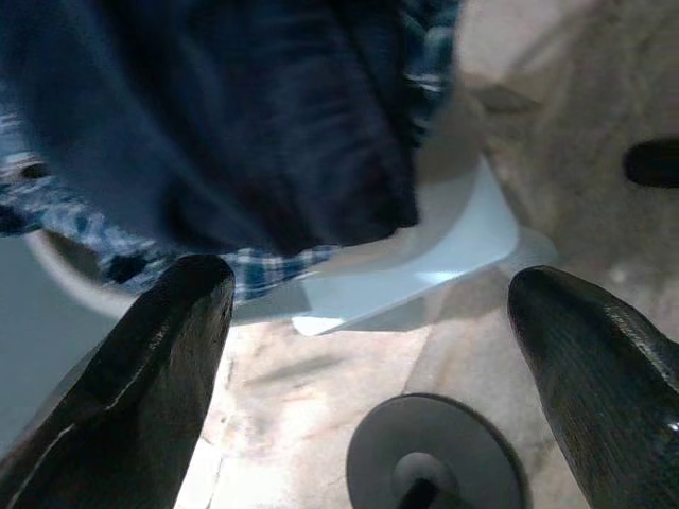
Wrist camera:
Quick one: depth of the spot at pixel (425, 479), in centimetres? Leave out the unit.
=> 70.9
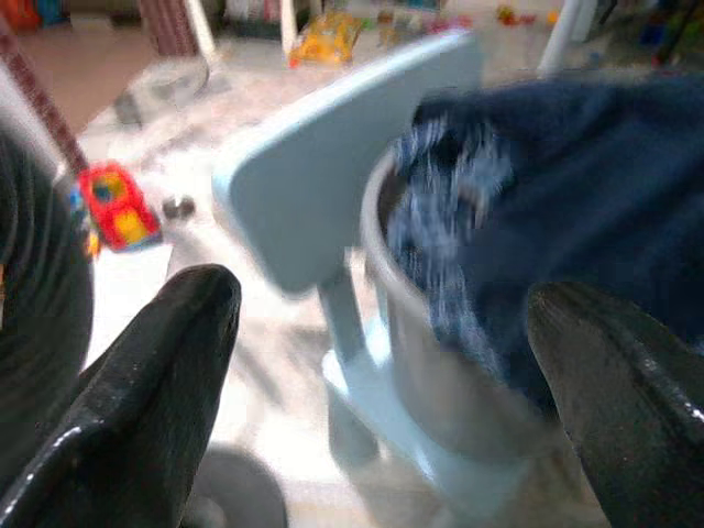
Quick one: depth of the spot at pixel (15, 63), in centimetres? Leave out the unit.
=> 108.3
